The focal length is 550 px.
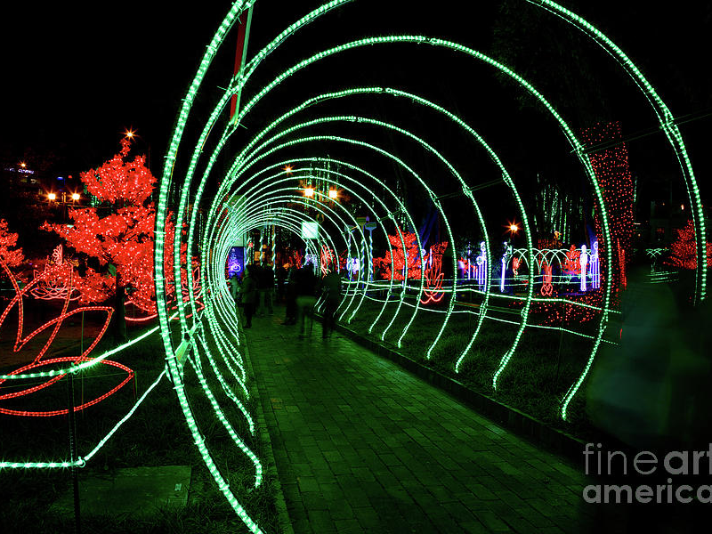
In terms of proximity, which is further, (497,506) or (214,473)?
(497,506)

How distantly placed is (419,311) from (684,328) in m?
17.4

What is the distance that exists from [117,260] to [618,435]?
528 inches

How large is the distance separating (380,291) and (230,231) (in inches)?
325

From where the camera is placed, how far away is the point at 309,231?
82.3 feet

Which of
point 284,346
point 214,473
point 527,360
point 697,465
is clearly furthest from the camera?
point 284,346

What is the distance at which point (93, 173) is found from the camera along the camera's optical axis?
1529 cm

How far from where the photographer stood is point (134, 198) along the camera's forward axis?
581 inches

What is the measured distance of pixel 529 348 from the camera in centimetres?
1118

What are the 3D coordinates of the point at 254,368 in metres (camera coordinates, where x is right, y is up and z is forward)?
(-2.01, -2.02, 10.93)

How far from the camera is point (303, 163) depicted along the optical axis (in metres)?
45.4

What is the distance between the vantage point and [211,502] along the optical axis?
427 cm

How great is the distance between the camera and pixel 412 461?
5683 mm

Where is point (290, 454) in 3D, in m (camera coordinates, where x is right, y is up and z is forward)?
(-0.70, -2.01, 5.93)

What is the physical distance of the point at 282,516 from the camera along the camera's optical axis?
420 centimetres

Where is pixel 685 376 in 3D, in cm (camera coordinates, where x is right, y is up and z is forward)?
(182, -61, 309)

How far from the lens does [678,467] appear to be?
3.75 metres

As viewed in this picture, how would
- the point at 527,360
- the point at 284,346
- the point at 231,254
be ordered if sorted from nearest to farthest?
the point at 527,360 < the point at 284,346 < the point at 231,254

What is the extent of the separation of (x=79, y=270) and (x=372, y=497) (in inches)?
643

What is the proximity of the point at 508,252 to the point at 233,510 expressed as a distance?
25.8 m

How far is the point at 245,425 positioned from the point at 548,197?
22.8 m

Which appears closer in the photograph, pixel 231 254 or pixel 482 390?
pixel 482 390
